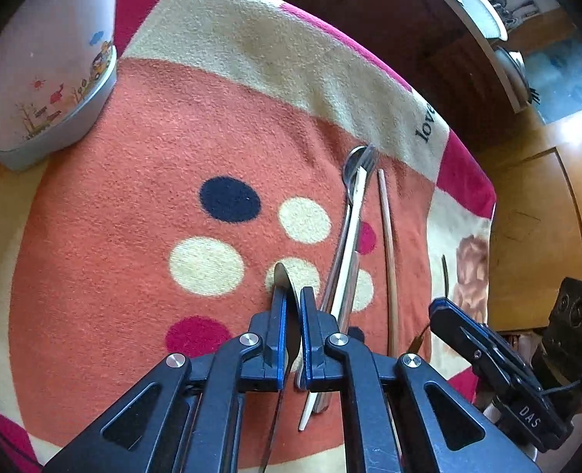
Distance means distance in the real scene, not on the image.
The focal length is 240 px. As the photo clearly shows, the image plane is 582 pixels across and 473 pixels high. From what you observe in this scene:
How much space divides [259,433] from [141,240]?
13.2 cm

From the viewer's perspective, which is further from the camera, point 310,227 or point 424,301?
point 424,301

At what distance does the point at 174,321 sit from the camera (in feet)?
0.338

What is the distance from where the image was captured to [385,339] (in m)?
0.172

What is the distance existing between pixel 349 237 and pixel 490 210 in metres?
0.367

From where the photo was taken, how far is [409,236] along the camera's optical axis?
0.212 metres

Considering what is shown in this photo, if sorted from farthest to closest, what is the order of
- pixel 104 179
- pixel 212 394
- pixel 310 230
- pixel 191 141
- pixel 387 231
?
pixel 387 231 → pixel 310 230 → pixel 191 141 → pixel 104 179 → pixel 212 394

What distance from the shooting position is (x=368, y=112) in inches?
7.36

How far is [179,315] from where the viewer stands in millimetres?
105

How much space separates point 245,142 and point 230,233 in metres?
0.062

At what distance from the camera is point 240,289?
4.88 inches

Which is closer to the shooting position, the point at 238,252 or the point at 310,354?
the point at 310,354

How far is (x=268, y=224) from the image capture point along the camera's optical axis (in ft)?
0.462

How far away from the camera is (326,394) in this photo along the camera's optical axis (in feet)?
0.424

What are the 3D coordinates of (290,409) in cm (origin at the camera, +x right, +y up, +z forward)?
(-0.1, -10.9, 12.0)

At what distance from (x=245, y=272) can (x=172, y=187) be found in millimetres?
62

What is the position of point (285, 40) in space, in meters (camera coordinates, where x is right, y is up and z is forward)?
(-0.005, 0.155, 0.140)

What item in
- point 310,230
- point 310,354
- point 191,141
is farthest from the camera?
point 310,230

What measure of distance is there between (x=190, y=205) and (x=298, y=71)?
5.19 inches

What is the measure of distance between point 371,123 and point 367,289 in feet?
0.481

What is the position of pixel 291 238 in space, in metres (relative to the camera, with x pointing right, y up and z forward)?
(0.000, -0.002, 0.146)

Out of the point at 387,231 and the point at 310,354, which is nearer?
the point at 310,354

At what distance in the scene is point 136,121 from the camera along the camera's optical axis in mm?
109
